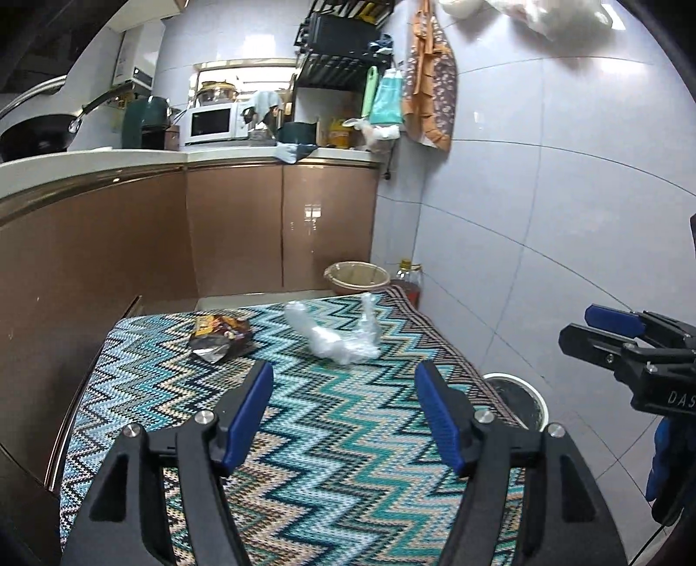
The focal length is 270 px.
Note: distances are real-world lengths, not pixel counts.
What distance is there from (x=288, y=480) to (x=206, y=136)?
178.0 centimetres

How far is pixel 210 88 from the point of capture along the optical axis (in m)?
1.18

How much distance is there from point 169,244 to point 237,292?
516mm

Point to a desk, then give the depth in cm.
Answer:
[304,457], 24.0 cm

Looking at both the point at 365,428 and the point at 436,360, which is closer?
the point at 365,428

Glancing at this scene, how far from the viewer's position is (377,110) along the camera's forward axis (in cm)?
89.1

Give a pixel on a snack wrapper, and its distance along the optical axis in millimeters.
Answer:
[219, 333], 350 millimeters

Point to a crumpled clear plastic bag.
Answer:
(335, 333)

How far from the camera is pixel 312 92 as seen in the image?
136.5 cm

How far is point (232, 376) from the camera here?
1.084 feet

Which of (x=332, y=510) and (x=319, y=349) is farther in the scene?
(x=319, y=349)

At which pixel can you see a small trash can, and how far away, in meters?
(520, 398), 0.613 meters

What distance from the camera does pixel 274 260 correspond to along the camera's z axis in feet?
4.18

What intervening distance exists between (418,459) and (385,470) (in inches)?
1.58

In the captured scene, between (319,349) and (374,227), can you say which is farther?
(374,227)

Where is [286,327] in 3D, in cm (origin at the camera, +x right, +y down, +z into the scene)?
(-9.8, 5.7, 44.4)

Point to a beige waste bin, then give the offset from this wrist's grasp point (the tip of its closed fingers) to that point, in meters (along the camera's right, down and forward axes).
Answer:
[356,276], offset (0.058, -0.117, 1.154)

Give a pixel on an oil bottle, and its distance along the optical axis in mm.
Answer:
(409, 281), 1211 mm

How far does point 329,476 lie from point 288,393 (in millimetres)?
125

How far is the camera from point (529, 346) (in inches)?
25.17

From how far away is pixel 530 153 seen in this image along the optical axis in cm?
54.6

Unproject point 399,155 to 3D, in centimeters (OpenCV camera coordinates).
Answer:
(23.3, -59.0, 101.9)

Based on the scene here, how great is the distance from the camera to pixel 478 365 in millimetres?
860
